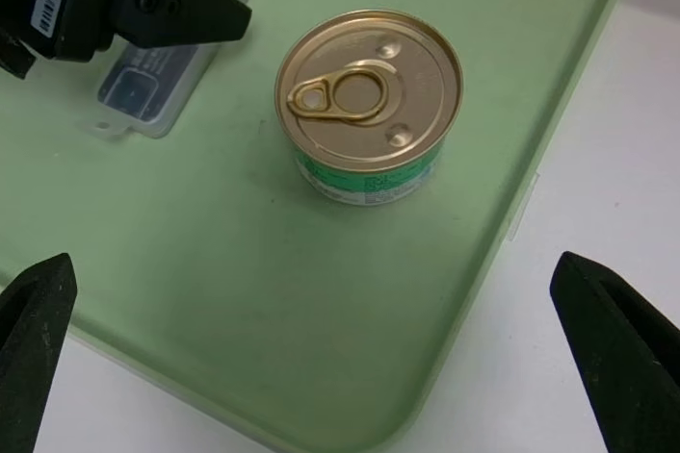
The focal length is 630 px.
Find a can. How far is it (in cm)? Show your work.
Position in the image: (370, 73)
Edge pixels: (325, 194), (401, 12)
Apparent size = √((401 - 325)² + (194 - 12)²) = 197 px
Actual size ≈ 7.1 cm
Distance from the camera = focal length × actual size / apparent size = 630 × 7.1 / 197 = 22.7 cm
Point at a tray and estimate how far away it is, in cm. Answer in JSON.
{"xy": [275, 297], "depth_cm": 24.7}
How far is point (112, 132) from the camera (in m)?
0.278
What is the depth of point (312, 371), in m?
0.238
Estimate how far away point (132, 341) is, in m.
0.253
